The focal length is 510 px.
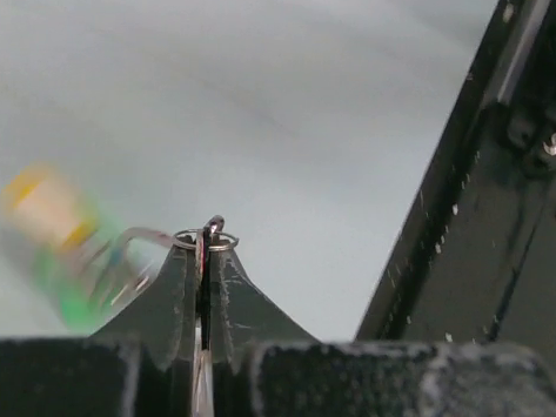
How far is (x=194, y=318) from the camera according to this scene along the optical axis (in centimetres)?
8.7

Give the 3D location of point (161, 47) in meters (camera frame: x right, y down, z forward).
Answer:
(-0.085, -0.117, 0.355)

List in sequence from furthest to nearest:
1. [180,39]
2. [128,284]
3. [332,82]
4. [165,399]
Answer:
[332,82], [180,39], [128,284], [165,399]

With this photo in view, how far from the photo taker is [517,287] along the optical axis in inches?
15.00

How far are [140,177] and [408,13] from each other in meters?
0.250

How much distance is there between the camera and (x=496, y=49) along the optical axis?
43.0cm

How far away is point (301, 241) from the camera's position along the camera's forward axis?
355 millimetres

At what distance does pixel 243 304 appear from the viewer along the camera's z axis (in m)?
0.093

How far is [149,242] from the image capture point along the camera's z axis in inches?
12.91

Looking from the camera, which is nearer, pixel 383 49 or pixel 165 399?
pixel 165 399

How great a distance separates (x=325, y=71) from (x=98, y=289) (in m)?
0.227

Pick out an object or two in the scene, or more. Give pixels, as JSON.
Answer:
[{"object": "link", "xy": [228, 243]}]

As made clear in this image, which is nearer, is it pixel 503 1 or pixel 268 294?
pixel 268 294

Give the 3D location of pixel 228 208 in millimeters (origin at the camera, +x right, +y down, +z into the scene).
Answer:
(-35, 0, 346)

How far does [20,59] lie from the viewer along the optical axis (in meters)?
0.328

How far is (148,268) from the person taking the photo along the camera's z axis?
0.324m

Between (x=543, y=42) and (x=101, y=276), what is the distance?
38.2cm

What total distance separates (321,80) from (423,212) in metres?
0.122
